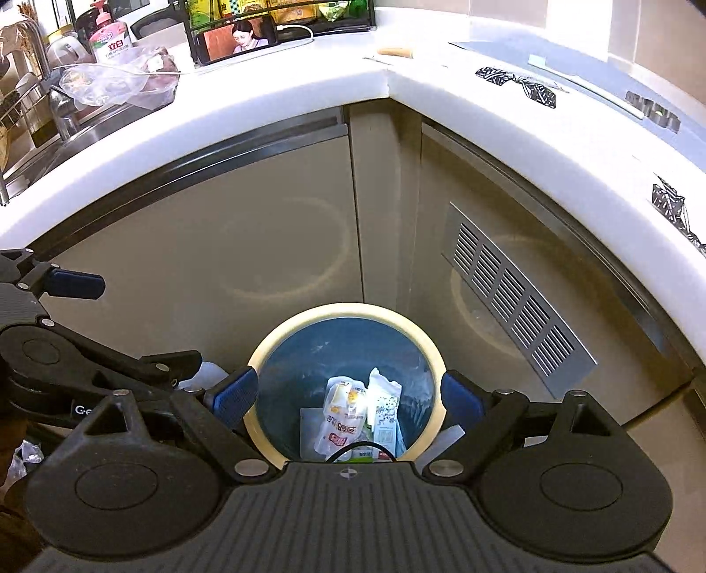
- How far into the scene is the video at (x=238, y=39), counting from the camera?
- 0.492 m.
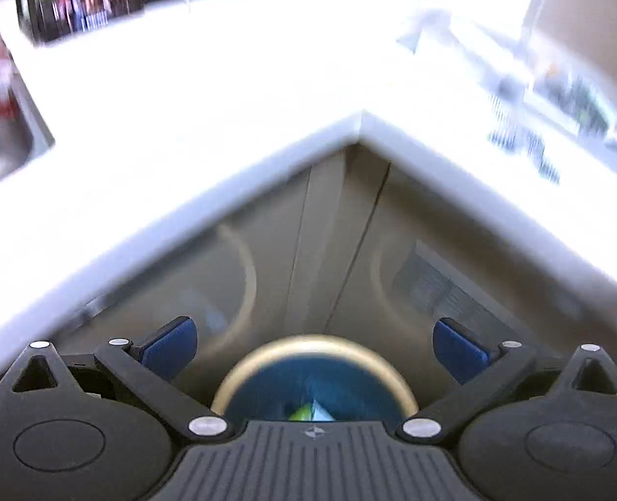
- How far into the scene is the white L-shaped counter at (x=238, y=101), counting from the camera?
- 0.284 m.
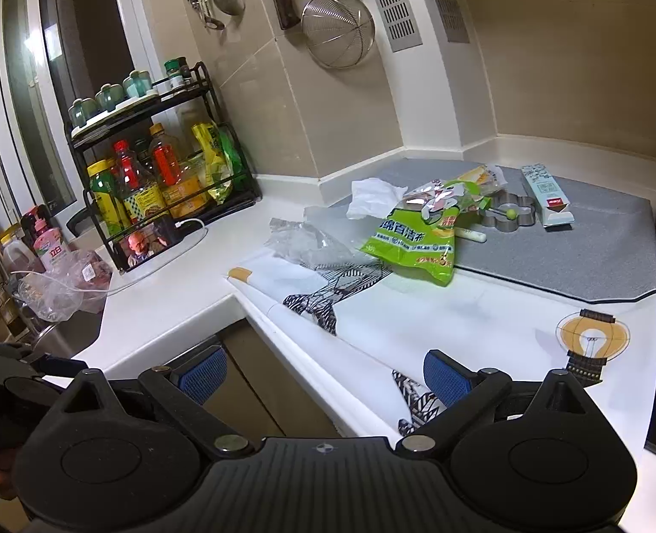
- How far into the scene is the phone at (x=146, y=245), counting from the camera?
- 0.671 m.
